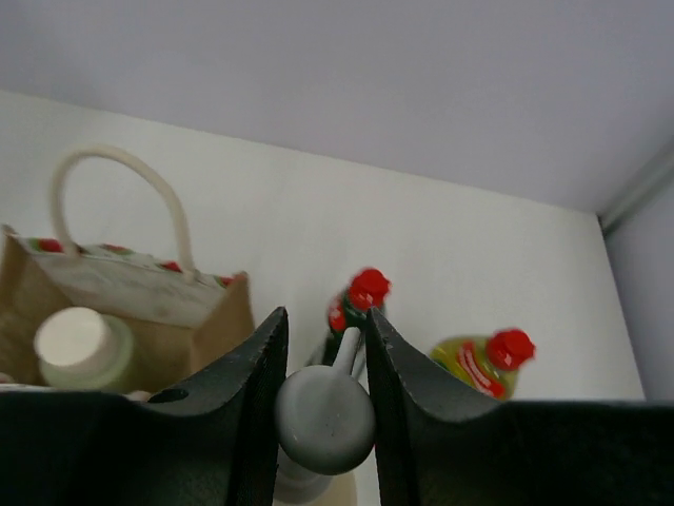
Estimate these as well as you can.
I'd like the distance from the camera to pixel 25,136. approximately 632 millimetres
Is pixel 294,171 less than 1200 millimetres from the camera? yes
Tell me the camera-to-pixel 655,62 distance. approximately 491 millimetres
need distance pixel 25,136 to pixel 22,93 approximately 102 millimetres
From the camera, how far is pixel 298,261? approximately 566 millimetres
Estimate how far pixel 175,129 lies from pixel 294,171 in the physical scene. approximately 215 millimetres
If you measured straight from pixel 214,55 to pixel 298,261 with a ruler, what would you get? approximately 310 millimetres
